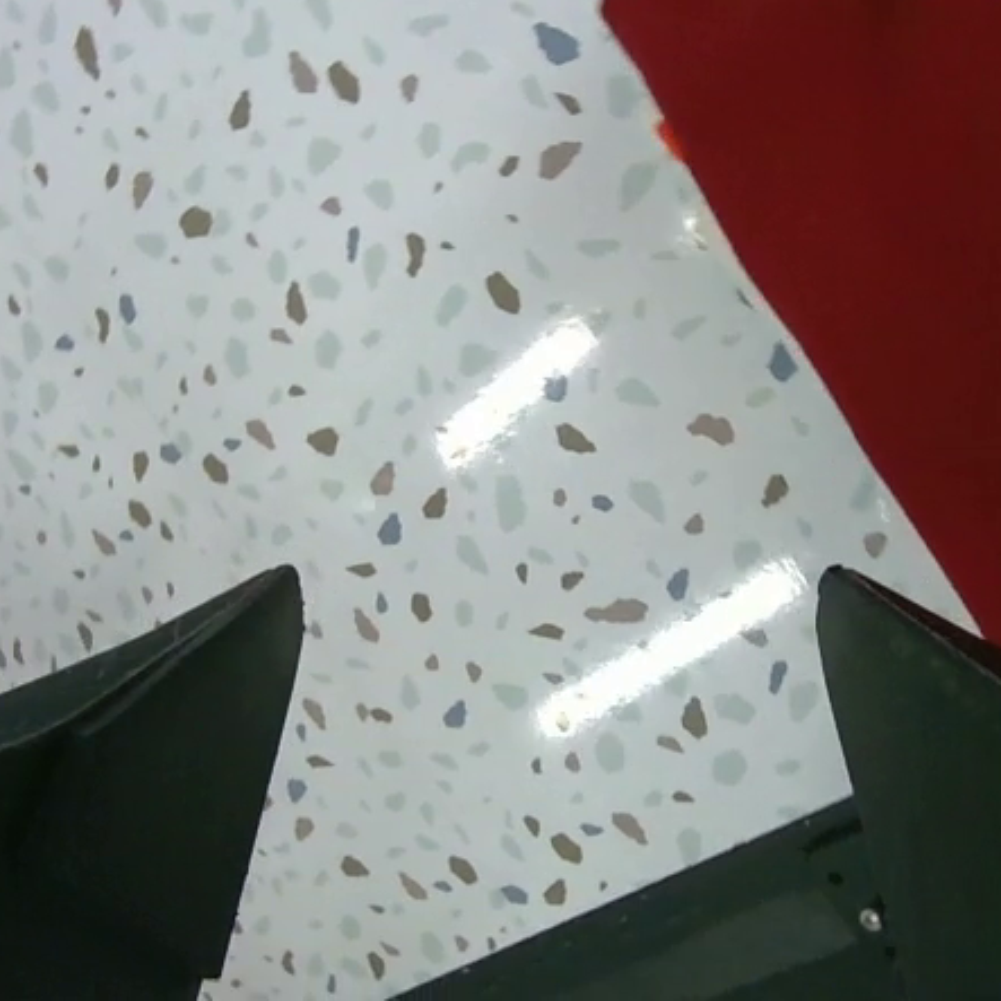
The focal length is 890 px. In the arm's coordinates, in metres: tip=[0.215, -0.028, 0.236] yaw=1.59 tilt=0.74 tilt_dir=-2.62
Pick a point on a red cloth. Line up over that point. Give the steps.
Red cloth: at (977, 141)
Going straight down, the gripper lands at: (794, 390)
Error right in the picture ≈ 0.059 m
Error up in the picture ≈ 0.084 m
Picture right, in the arm's axes = (cos(yaw), sin(yaw)) = (cos(1.59), sin(1.59)) = (-0.019, 1.000)
Picture up, in the arm's axes = (-sin(yaw), cos(yaw)) = (-1.000, -0.019)
Move = error right × picture right + error up × picture up = 0.059 × (-0.019, 1.000) + 0.084 × (-1.000, -0.019) = (-0.085, 0.057) m
New position = tip + move = (0.215, -0.028) + (-0.085, 0.057) = (0.130, 0.029) m
Distance to move = √((-0.085)² + 0.057²) = 0.102 m
Already lined up (within 0.02 m)? 0.102 ≥ 0.02, so no
